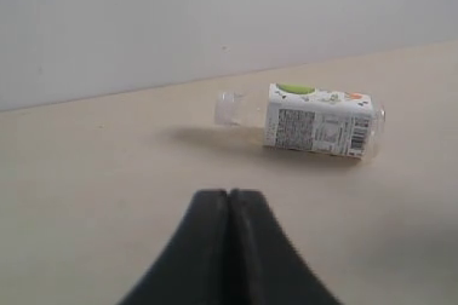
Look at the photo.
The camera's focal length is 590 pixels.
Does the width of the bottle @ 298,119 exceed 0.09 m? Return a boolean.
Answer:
False
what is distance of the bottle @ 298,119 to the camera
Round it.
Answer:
It's roughly 0.63 m from the lens.
